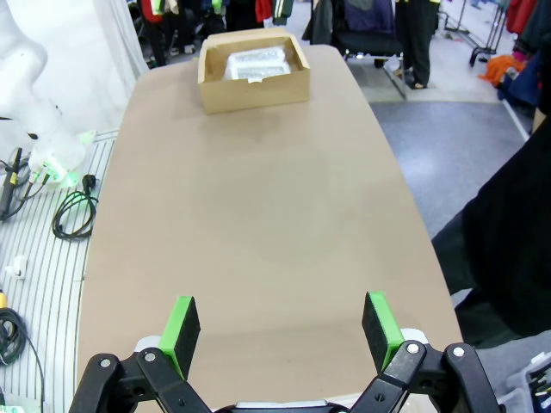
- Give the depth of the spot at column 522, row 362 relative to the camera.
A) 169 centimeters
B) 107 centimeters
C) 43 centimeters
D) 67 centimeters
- B)
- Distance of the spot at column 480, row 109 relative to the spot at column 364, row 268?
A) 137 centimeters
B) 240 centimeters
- B)
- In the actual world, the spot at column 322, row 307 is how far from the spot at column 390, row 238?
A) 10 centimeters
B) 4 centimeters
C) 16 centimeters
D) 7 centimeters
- C)
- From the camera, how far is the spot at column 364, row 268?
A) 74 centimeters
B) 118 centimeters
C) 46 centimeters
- C)
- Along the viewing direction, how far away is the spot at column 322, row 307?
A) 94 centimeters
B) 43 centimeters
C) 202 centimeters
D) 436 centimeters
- B)
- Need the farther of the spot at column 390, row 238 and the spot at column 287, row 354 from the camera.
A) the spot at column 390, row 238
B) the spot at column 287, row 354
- A)
